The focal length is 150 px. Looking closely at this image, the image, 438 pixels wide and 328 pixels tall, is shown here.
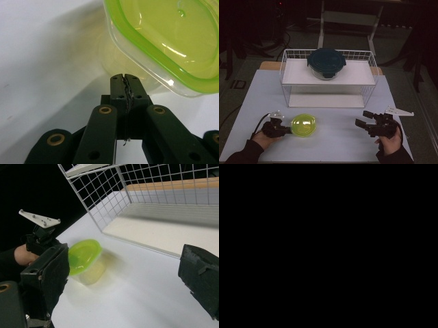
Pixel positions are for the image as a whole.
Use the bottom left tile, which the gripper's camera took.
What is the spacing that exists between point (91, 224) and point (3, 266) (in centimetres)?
30.6

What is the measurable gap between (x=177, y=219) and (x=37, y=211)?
1.040m

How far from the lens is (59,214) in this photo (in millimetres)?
1183

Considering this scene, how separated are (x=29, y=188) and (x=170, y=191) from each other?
0.965 meters

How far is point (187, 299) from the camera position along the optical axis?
0.222 metres

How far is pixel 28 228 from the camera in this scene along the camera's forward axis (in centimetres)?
110.2

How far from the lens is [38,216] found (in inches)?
14.14

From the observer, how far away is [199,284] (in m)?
0.079

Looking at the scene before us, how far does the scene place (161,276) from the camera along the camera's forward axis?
0.888ft

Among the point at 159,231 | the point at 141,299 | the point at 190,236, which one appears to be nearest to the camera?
the point at 141,299

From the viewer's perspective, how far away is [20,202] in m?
1.019

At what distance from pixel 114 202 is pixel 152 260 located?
1.262ft

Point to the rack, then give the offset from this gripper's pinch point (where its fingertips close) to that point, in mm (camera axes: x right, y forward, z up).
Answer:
(169, 194), offset (179, 347, 165)

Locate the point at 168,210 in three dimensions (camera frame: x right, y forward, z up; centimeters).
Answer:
(15.0, 38.0, 9.0)

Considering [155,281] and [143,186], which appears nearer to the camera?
[155,281]

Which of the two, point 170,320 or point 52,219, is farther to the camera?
point 52,219

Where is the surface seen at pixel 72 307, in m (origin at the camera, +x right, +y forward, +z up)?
(-0.076, 0.309, -0.127)

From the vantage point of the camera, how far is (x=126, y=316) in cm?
24.5
